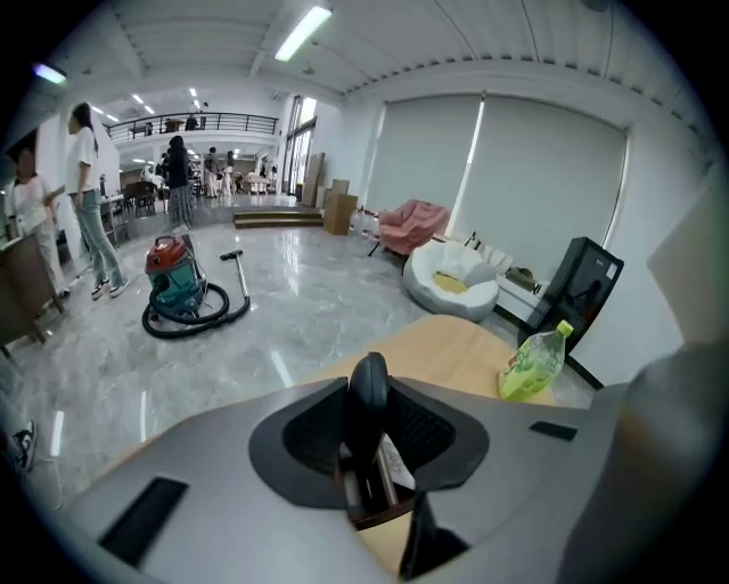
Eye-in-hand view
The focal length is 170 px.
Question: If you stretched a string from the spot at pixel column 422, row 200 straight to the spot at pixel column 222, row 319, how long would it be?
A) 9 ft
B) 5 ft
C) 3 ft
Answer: A

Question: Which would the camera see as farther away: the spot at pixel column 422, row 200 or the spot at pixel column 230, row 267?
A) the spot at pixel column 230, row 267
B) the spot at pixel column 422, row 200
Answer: B

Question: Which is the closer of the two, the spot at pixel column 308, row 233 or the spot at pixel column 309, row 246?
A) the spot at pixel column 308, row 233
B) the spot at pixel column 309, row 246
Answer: B

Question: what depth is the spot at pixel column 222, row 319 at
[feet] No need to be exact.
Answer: 3 ft

